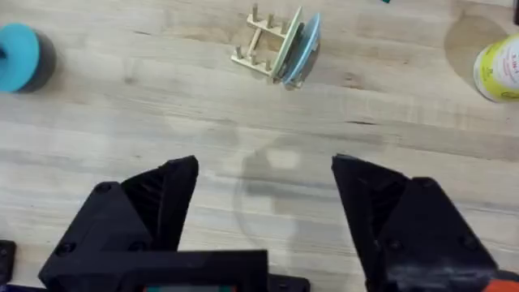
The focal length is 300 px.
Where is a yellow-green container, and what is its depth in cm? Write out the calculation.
Position in the image: (499, 69)
Edges: (496, 42), (496, 100)
Size in pixels = 100 - 42 = 58 px
True size ~ 9.7 cm
Depth = focal length * true size / size in pixels = 300 * 9.7 / 58 = 50.2 cm
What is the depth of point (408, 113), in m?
0.518
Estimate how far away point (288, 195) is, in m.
0.510
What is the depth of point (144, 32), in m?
0.509
